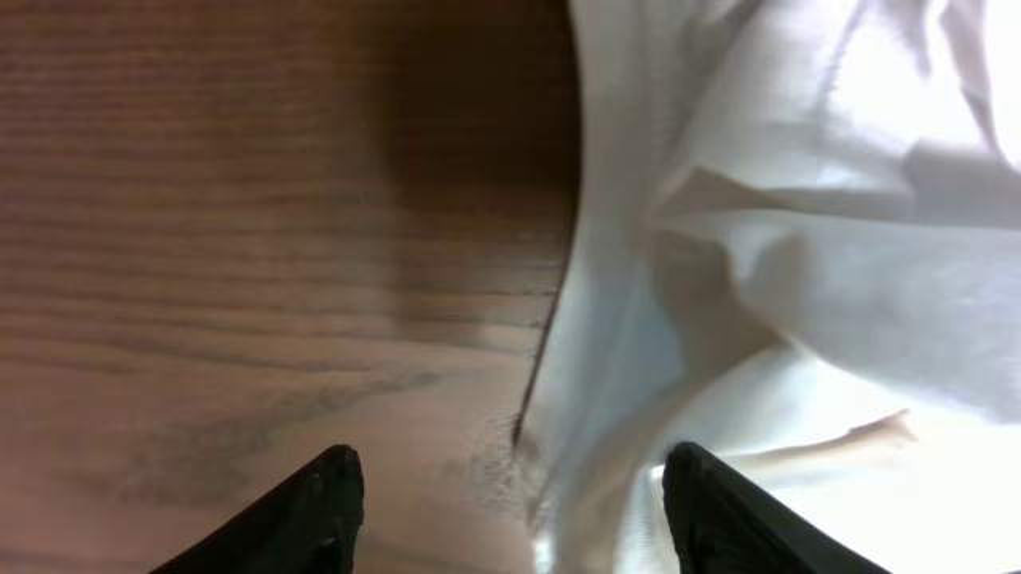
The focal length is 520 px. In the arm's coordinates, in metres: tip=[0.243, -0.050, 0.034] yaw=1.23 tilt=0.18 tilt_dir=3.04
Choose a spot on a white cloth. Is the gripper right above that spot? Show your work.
White cloth: at (792, 295)
Spot straight below the gripper: (518, 362)
Error right in the picture ≈ 0.069 m
Error up in the picture ≈ 0.022 m
Picture right, in the arm's axes = (cos(yaw), sin(yaw)) = (cos(1.23), sin(1.23)) = (0.334, 0.942)
Picture up, in the arm's axes = (-sin(yaw), cos(yaw)) = (-0.942, 0.334)
Move = error right × picture right + error up × picture up = 0.069 × (0.334, 0.942) + 0.022 × (-0.942, 0.334) = (0.002, 0.072) m
New position = tip + move = (0.243, -0.050) + (0.002, 0.072) = (0.245, 0.022) m
Distance to move = √(0.002² + 0.072²) = 0.072 m
Lined up (within 0.02 m)? 0.072 ≥ 0.02, so no
